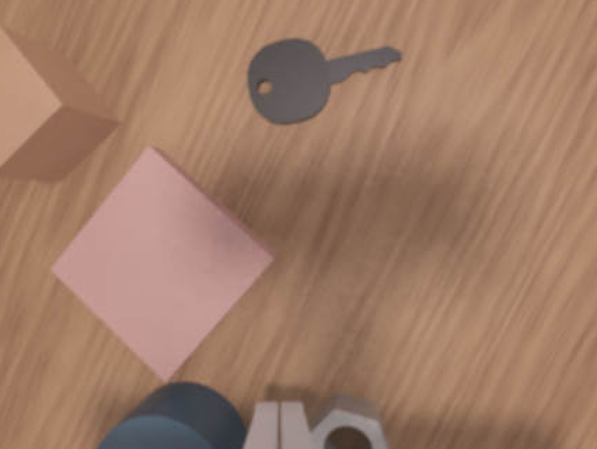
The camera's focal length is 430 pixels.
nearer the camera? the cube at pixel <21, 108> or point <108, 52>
cube at pixel <21, 108>
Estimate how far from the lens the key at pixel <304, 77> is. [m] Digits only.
0.117
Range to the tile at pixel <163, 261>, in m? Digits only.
0.121
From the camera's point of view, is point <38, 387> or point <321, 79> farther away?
point <38, 387>
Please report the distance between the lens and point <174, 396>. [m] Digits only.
0.120
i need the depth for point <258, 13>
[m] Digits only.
0.121
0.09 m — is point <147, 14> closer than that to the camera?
no
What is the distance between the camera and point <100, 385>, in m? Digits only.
0.134
